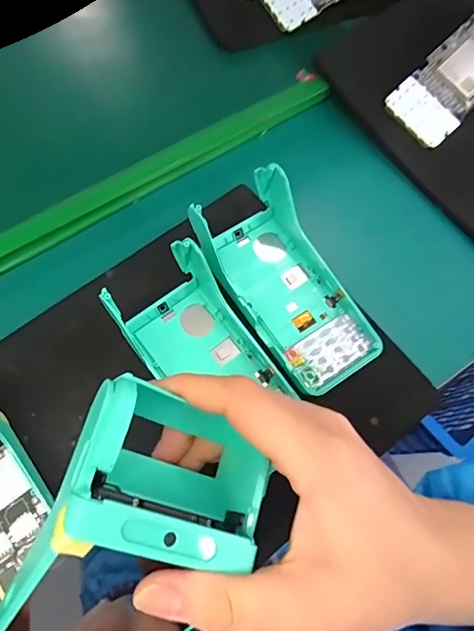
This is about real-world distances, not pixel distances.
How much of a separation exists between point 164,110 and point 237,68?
29.25 inches

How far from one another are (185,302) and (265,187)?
0.115m

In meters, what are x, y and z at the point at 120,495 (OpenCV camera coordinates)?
(-0.046, 0.070, 0.170)

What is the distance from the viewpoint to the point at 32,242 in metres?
0.379

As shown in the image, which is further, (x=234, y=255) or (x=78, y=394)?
(x=234, y=255)

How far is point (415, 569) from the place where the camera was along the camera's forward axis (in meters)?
0.176

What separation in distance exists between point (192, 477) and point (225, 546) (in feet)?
0.152

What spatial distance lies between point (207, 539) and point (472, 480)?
0.188 metres

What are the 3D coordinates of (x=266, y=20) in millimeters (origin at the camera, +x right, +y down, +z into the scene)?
(29, -299, 458)

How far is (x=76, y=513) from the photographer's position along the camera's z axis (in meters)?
0.144

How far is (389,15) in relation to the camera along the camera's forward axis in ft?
1.552

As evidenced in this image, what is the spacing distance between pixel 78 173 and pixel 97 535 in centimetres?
121.6

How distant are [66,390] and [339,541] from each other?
235 mm

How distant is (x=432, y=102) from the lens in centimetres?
43.2

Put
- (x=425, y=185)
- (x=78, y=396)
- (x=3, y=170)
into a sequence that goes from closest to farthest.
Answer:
(x=78, y=396), (x=425, y=185), (x=3, y=170)

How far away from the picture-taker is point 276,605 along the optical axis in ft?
0.541

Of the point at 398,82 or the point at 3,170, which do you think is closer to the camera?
the point at 398,82

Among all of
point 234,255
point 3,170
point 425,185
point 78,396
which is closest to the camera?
point 78,396

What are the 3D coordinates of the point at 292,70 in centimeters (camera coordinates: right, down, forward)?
(5.4, -24.3, 44.9)

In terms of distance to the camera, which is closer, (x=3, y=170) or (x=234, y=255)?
(x=234, y=255)

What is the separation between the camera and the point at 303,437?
0.175m

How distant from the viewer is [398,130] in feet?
1.429

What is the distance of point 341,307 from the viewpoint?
0.364m
